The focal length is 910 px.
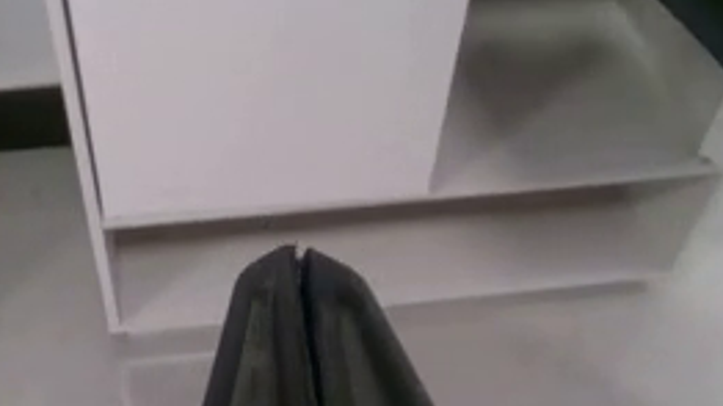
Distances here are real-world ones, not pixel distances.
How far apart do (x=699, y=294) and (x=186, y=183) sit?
0.532 m

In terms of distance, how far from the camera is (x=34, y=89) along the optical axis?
0.914 m

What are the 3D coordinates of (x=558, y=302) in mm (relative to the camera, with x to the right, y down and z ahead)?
(186, 100, 896)

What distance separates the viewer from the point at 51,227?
0.866 m

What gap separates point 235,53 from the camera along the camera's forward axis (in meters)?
0.616

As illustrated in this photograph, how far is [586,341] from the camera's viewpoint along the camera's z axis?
0.871 meters

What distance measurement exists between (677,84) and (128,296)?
0.527 m

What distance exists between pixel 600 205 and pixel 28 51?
59.6 centimetres

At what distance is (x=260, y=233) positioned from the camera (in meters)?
0.857

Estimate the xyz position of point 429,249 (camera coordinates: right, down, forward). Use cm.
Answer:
(6.1, 4.8, 88.1)

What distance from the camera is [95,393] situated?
74.8 cm

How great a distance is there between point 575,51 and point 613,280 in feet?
0.724

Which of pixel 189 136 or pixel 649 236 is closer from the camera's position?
pixel 189 136

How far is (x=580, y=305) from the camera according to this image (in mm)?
897

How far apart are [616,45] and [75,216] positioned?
54.8 centimetres

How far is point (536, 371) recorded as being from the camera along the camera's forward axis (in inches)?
32.91

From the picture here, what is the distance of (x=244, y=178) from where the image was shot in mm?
693

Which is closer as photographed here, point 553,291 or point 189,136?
point 189,136

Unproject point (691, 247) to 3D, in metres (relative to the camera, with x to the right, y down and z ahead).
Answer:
(0.329, 0.049, 0.964)

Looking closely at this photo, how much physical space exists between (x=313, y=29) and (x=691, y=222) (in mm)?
439
